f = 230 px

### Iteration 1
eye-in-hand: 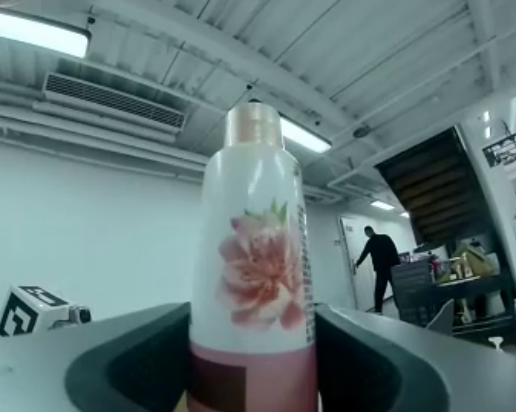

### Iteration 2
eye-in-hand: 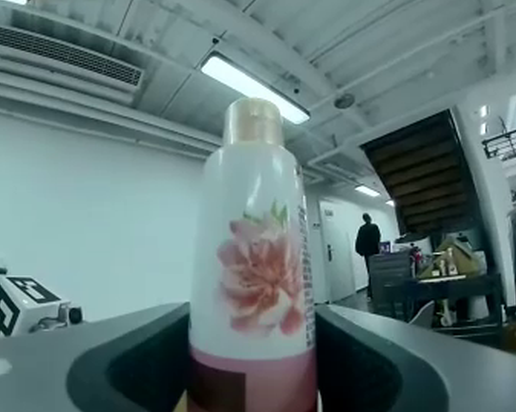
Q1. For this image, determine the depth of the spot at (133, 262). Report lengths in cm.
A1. 217 cm.

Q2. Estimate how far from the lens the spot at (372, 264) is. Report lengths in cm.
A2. 267 cm.

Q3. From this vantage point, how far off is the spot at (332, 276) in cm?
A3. 429 cm.

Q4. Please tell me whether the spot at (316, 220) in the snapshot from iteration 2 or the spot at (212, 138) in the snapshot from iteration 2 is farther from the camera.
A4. The spot at (316, 220) in the snapshot from iteration 2.

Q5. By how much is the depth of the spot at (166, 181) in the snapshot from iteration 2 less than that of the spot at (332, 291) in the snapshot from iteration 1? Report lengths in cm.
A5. 142 cm.

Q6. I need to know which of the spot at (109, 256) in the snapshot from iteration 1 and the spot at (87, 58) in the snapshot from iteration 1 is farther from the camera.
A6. The spot at (109, 256) in the snapshot from iteration 1.

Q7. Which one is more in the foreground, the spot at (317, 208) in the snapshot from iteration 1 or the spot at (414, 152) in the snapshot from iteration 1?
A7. The spot at (414, 152) in the snapshot from iteration 1.

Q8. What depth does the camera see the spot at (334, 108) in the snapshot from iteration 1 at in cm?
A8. 229 cm.

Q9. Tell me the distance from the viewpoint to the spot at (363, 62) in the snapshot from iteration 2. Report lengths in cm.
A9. 192 cm.

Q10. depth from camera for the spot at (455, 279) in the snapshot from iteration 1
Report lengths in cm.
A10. 207 cm.

